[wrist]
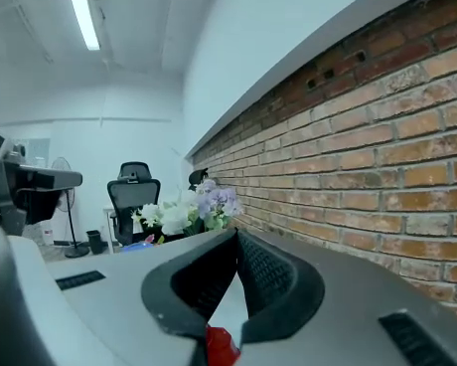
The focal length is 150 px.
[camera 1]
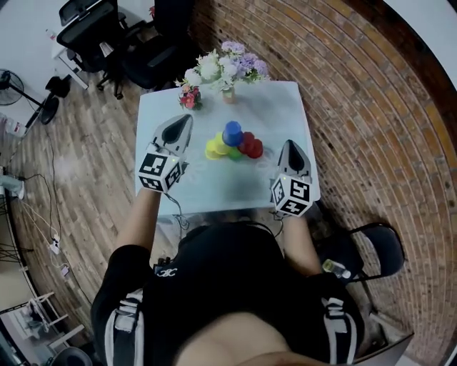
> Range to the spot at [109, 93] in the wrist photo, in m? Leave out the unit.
2.03
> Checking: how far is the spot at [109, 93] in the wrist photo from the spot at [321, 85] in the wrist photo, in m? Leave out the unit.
3.20
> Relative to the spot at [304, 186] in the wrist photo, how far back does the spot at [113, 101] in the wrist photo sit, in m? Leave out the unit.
1.55
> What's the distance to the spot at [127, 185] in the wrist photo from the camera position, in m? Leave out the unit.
1.33
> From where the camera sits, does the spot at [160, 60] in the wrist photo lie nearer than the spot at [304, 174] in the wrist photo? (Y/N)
N
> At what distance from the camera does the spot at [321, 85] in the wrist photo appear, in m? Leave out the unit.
0.38
